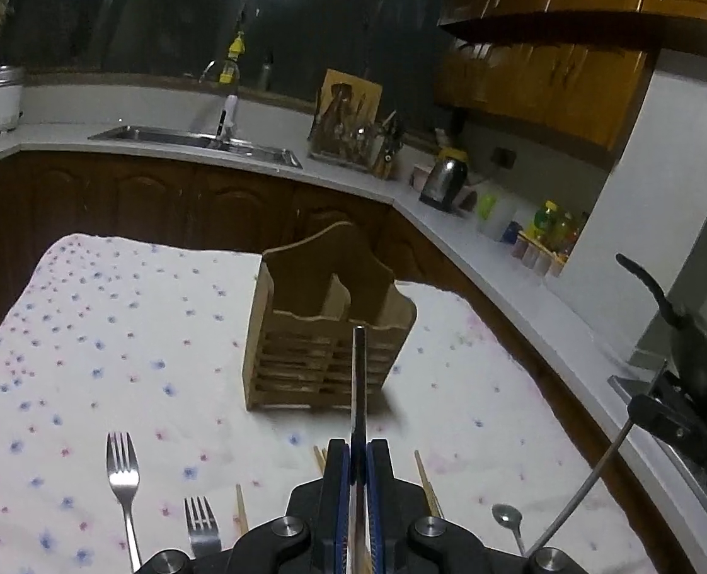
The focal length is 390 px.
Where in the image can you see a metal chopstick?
(358, 388)

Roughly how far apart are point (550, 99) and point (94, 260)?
1342mm

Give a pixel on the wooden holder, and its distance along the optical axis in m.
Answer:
(326, 332), 0.349 m

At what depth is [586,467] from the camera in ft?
1.457

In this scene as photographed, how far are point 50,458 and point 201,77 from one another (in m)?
1.741

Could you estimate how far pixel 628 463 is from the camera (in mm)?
434

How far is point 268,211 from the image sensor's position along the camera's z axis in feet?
4.425

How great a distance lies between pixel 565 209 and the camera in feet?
4.351

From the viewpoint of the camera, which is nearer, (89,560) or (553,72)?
(89,560)

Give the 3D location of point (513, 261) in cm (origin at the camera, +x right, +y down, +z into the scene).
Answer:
(51.9, -9.7, 119.6)

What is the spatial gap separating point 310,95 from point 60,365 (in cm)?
179.7

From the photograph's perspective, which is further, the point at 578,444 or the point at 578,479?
the point at 578,444

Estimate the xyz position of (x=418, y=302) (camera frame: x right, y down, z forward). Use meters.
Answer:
(0.121, 0.028, 0.718)

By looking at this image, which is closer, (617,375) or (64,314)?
(64,314)

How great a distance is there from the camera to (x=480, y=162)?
1872mm

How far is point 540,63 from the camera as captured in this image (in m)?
1.135

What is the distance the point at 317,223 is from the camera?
4.664 ft

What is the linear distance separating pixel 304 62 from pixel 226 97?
433 millimetres

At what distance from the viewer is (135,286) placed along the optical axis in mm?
485
